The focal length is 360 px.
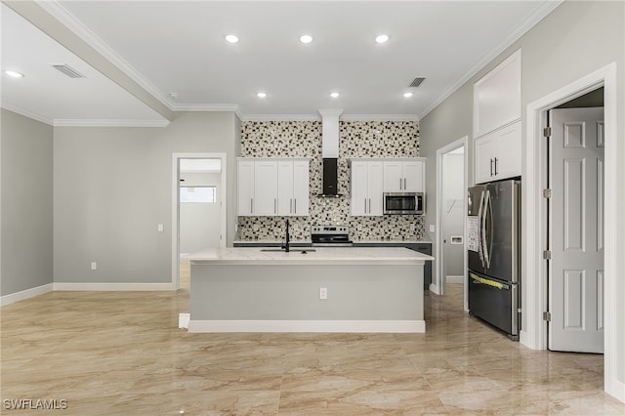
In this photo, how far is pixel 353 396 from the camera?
2.53 meters

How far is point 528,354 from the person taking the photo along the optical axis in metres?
3.26

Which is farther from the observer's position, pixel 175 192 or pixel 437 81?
pixel 175 192

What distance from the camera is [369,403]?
96.0 inches

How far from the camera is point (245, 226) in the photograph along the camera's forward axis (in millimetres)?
6613

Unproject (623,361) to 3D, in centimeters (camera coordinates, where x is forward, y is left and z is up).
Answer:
(240, -206, -102)

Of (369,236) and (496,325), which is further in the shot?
(369,236)

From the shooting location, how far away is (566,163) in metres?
3.24

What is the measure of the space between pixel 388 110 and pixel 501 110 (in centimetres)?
266

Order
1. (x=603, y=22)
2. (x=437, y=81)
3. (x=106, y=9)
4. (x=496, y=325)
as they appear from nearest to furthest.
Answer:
(x=603, y=22), (x=106, y=9), (x=496, y=325), (x=437, y=81)

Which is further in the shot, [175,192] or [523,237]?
[175,192]

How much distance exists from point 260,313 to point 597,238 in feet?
10.9

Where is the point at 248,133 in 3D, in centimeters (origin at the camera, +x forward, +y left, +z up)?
(668, 118, 138)

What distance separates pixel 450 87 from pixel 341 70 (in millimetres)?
1682

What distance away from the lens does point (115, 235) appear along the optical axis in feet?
20.1

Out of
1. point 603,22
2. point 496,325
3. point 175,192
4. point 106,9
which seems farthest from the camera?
point 175,192

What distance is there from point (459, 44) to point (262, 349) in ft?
12.2

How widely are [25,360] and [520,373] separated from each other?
13.8ft

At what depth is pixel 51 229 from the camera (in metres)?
6.09

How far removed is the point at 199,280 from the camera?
157 inches

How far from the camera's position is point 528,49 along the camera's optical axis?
3.42 m

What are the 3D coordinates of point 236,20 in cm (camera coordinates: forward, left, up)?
(338, 70, 174)

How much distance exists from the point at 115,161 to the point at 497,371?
6.19 meters
